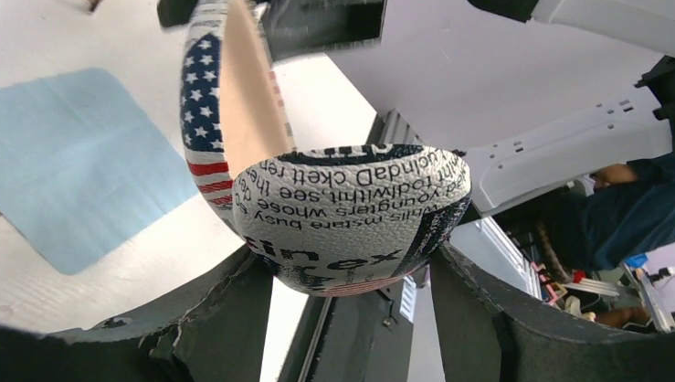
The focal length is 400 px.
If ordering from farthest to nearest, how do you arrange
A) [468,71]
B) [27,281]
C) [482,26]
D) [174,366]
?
[468,71] → [482,26] → [27,281] → [174,366]

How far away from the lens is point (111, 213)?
0.993 ft

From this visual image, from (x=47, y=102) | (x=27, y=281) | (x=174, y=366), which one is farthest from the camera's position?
(x=47, y=102)

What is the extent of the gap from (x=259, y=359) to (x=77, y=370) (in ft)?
0.267

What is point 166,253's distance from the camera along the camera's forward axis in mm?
319

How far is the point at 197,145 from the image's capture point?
0.314ft

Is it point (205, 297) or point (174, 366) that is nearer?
point (174, 366)

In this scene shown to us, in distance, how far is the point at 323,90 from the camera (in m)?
0.625

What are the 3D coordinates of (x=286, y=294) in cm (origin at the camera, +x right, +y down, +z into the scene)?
(-4.9, 10.1, 38.6)

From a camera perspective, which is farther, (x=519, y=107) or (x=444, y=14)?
(x=519, y=107)

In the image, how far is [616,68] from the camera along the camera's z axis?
629mm

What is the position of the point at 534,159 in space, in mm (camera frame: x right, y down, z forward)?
(211, -34, 413)

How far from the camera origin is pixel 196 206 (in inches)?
14.11

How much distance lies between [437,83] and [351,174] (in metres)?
0.691

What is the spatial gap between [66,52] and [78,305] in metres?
0.208

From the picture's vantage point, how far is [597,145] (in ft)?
1.260

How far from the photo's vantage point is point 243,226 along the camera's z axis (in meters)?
0.093

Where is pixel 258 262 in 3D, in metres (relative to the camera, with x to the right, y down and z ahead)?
(-0.024, 0.022, 0.121)

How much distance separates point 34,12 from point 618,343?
1.408ft

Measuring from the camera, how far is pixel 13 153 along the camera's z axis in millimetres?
274

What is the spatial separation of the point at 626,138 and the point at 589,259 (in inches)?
63.99

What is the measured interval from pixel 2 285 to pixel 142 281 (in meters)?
0.079

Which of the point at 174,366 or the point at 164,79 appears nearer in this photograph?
the point at 174,366
